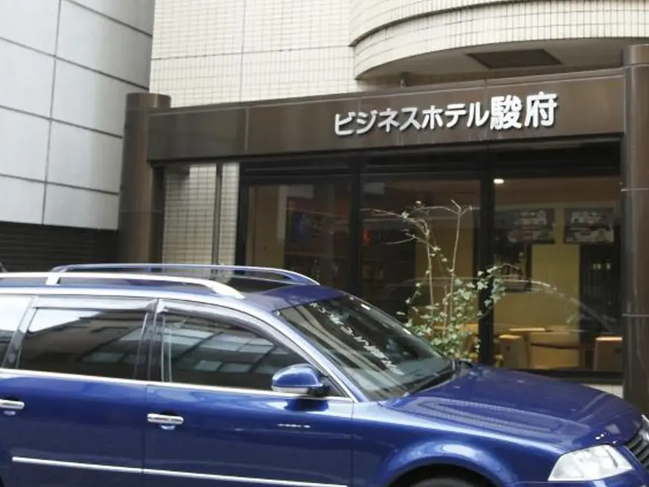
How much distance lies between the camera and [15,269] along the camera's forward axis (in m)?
12.4

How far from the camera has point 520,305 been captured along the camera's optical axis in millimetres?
10987

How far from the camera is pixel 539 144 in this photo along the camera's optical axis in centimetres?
993

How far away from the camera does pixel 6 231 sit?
1241 centimetres

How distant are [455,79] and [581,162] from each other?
1.86 metres

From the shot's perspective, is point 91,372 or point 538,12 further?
point 538,12

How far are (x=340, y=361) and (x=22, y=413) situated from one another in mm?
2029

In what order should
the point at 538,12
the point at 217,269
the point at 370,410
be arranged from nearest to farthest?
the point at 370,410 → the point at 217,269 → the point at 538,12

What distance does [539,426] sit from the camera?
20.5 feet

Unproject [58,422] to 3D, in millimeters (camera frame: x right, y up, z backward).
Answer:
(-1572, -1064, -7277)

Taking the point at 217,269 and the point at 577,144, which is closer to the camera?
the point at 217,269

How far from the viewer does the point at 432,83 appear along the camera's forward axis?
1170cm

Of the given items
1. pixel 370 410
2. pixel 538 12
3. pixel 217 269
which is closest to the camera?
pixel 370 410

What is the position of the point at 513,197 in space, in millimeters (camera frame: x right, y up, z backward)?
(1916, 453, -11064)

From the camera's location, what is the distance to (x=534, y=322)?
10.9m

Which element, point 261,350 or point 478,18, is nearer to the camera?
point 261,350

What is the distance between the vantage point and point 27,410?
7367 mm

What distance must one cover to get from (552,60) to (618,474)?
6.14m

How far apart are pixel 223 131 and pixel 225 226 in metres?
1.29

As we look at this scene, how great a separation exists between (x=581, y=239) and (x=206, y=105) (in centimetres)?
447

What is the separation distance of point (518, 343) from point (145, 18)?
6981 millimetres

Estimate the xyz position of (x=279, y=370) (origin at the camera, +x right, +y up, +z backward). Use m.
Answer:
(-0.24, -0.74, -6.80)

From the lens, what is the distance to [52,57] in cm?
1310
